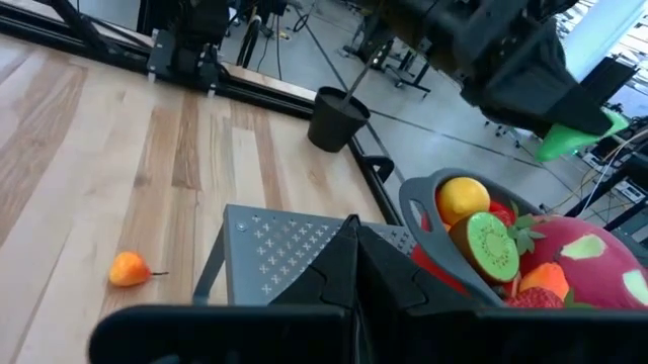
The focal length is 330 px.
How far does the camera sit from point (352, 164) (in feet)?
2.311

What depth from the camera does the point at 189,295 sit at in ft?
1.105

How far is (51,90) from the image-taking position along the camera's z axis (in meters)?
0.470

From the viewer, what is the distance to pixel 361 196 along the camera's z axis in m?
0.627

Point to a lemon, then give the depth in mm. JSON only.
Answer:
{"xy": [463, 197], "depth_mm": 271}

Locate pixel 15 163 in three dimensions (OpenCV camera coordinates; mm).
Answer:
(-341, -23, 361)

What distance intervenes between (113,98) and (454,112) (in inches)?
207.48

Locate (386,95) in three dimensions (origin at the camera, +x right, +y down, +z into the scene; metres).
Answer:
(0.810, -1.154, 4.282)

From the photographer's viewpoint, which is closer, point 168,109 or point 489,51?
point 489,51

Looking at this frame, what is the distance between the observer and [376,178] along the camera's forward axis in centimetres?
67.1

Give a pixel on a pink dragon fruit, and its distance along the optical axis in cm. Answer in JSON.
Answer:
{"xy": [582, 257], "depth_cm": 22.6}

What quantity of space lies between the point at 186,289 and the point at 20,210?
18.0cm

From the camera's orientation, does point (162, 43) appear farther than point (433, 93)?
No

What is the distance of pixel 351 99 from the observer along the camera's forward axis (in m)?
0.715

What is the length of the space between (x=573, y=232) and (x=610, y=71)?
214.30 inches

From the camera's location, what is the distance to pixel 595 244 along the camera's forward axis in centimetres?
23.0

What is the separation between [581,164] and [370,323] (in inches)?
259.41

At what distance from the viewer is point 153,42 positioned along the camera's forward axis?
2.276ft

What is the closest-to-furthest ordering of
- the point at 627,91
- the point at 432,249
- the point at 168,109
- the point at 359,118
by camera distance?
the point at 432,249 → the point at 168,109 → the point at 359,118 → the point at 627,91
